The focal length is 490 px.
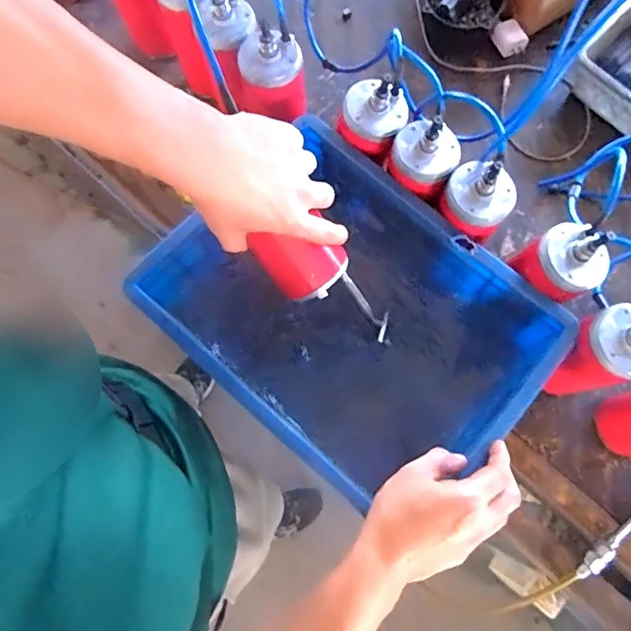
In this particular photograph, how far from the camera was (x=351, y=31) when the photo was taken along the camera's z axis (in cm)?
79.7

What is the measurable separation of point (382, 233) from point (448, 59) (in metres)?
0.359

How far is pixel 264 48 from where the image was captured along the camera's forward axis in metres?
0.559

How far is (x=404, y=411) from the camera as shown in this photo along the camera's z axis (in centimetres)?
58.0

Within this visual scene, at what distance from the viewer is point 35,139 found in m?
1.534

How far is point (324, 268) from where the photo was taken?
485mm

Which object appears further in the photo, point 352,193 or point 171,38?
point 171,38

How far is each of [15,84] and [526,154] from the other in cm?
65.0

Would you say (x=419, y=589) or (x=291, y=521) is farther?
(x=419, y=589)

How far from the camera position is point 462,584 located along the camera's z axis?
138.4 centimetres

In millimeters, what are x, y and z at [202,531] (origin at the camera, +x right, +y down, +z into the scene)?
(-95, 184, 429)

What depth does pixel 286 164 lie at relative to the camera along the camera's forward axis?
1.365 feet

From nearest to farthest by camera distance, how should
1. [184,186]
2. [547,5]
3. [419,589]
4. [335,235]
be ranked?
[184,186] → [335,235] → [547,5] → [419,589]

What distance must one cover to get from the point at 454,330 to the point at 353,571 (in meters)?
0.298

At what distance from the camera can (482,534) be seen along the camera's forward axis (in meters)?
0.410

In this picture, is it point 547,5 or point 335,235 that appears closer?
point 335,235

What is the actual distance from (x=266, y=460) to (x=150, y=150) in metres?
1.036

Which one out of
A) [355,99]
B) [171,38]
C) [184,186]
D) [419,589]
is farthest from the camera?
[419,589]

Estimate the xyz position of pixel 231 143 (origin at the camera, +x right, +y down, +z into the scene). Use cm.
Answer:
(-6.0, -12.7, 36.5)

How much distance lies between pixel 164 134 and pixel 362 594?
37.0 cm

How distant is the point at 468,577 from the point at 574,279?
119.8 cm

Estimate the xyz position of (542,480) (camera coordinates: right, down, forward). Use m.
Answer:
(0.282, 0.203, 0.589)

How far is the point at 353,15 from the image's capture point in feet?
2.576
